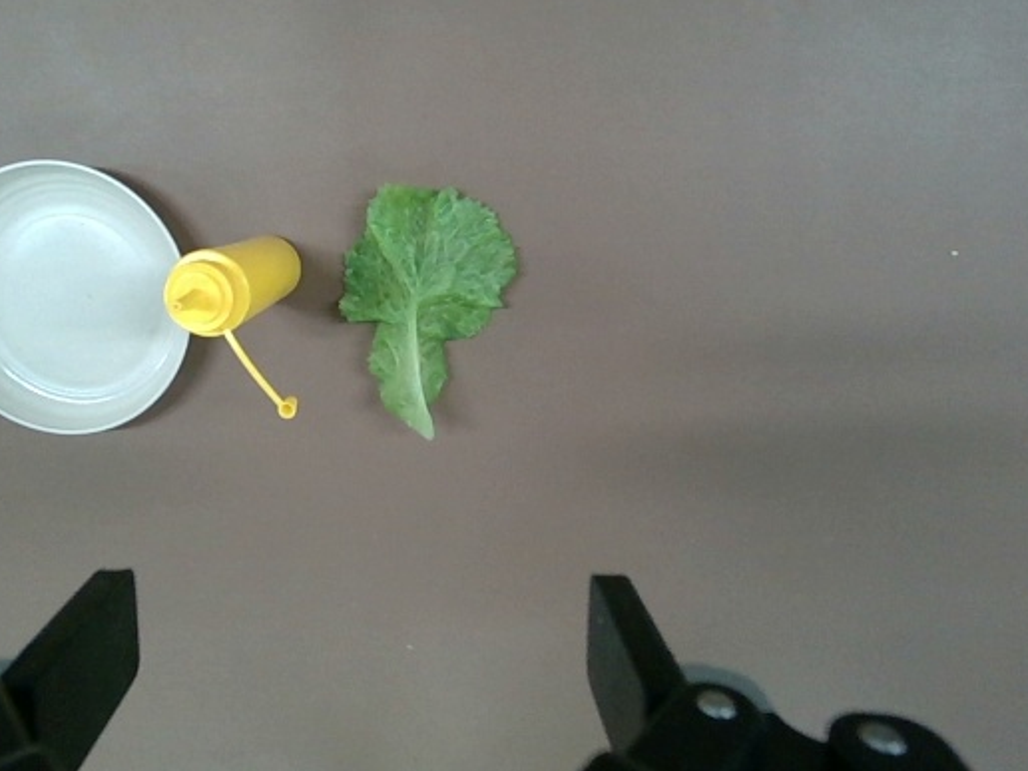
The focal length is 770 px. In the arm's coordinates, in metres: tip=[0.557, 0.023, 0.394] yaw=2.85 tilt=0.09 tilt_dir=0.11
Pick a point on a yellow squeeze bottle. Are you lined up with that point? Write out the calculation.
Yellow squeeze bottle: at (220, 287)
Where the gripper would land: (445, 315)
Offset right in the picture ≈ -0.112 m
Offset up in the picture ≈ 0.036 m
Picture right, in the arm's axes = (cos(yaw), sin(yaw)) = (cos(2.85), sin(2.85)) = (-0.958, 0.287)
Picture up, in the arm's axes = (-sin(yaw), cos(yaw)) = (-0.287, -0.958)
Move = offset right × picture right + offset up × picture up = -0.112 × (-0.958, 0.287) + 0.036 × (-0.287, -0.958) = (0.097, -0.067) m
Target = tip + move = (0.557, 0.023) + (0.097, -0.067) = (0.654, -0.044) m
Distance to move = √(0.097² + (-0.067)²) = 0.118 m
Lined up (within 0.02 m)? 0.118 ≥ 0.02, so no
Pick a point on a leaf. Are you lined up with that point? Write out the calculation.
Leaf: at (431, 263)
Where the gripper would land: (445, 315)
Offset right in the picture ≈ -0.008 m
Offset up in the picture ≈ 0.037 m
Picture right, in the arm's axes = (cos(yaw), sin(yaw)) = (cos(2.85), sin(2.85)) = (-0.958, 0.287)
Picture up, in the arm's axes = (-sin(yaw), cos(yaw)) = (-0.287, -0.958)
Move = offset right × picture right + offset up × picture up = -0.008 × (-0.958, 0.287) + 0.037 × (-0.287, -0.958) = (-0.003, -0.038) m
Target = tip + move = (0.557, 0.023) + (-0.003, -0.038) = (0.554, -0.015) m
Distance to move = √((-0.003)² + (-0.038)²) = 0.038 m
Lined up (within 0.02 m)? 0.038 ≥ 0.02, so no
